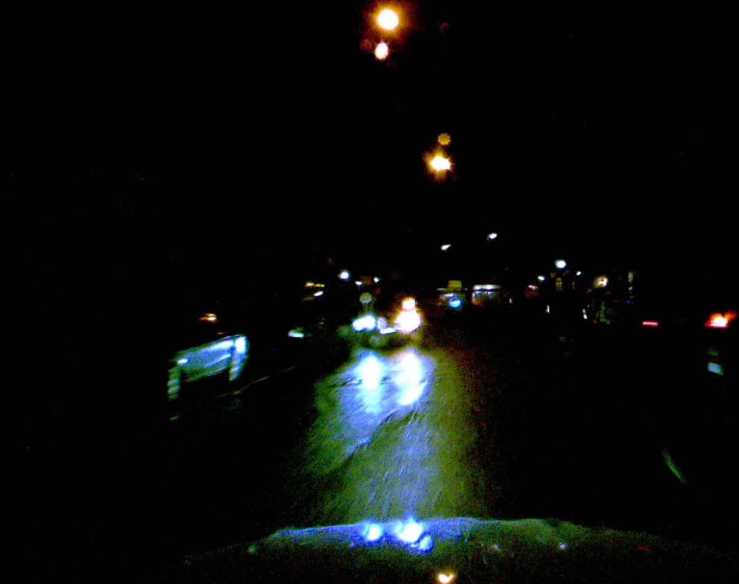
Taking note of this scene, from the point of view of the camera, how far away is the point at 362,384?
10.5 meters

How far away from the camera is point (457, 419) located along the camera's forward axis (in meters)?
7.25

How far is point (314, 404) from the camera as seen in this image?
352 inches

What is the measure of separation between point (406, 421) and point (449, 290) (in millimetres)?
39599

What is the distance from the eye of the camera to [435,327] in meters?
46.6

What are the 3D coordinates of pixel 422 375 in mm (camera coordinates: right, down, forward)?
(1033, 1575, 11395)

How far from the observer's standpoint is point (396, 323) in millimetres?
20771

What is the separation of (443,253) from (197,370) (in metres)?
36.9

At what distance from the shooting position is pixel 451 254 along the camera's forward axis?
153 feet

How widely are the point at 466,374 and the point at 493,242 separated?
38191 millimetres

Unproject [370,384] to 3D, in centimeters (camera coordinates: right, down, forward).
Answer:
(4, 159, 1052)

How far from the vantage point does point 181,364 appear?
1083cm

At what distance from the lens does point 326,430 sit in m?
7.15

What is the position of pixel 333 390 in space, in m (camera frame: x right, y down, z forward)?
(-0.58, 1.62, 10.07)

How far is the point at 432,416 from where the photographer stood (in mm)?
7421
